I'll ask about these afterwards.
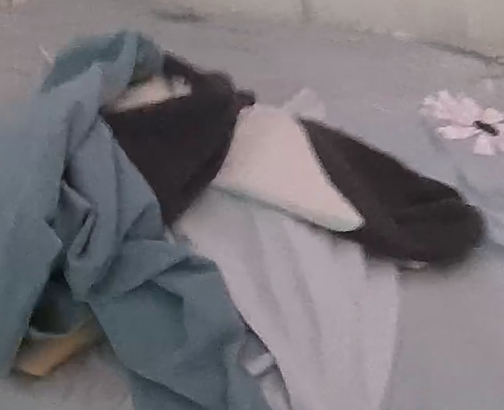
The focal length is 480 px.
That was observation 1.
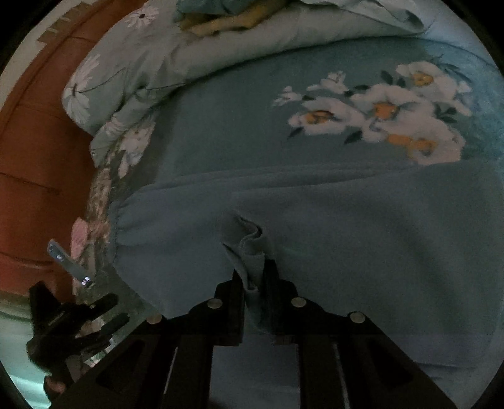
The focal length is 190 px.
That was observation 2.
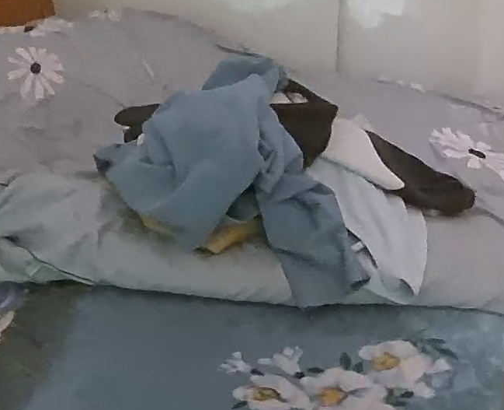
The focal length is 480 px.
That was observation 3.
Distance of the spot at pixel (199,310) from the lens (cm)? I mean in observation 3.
51.9 centimetres
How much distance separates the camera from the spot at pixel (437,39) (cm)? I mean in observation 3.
162.0 centimetres
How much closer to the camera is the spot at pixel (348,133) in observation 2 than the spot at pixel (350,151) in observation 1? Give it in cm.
29.6 centimetres
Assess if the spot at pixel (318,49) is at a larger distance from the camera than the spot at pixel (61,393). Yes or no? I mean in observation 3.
yes
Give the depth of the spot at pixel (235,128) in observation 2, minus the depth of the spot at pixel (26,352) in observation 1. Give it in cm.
-10.1 centimetres
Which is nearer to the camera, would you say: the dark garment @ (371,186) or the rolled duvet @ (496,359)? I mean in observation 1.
the rolled duvet
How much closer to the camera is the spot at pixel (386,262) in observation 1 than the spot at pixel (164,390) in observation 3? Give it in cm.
5.7 centimetres
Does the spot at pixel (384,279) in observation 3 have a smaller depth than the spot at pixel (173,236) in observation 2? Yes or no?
no
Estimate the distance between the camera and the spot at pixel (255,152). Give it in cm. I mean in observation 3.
49.4 centimetres
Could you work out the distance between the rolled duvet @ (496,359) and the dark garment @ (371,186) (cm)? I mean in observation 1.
16.9 centimetres
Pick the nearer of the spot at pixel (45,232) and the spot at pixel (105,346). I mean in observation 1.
the spot at pixel (45,232)
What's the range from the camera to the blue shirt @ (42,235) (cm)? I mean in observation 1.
25.5 centimetres
